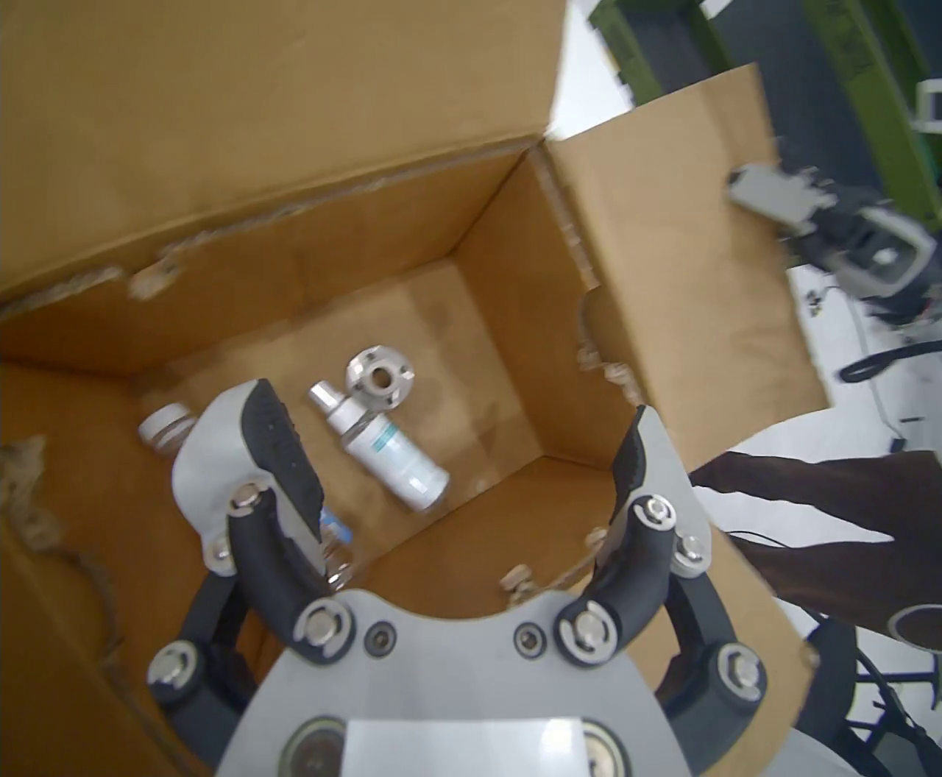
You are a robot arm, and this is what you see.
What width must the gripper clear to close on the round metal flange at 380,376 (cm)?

5.3 cm

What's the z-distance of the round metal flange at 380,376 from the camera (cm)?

29.4 cm

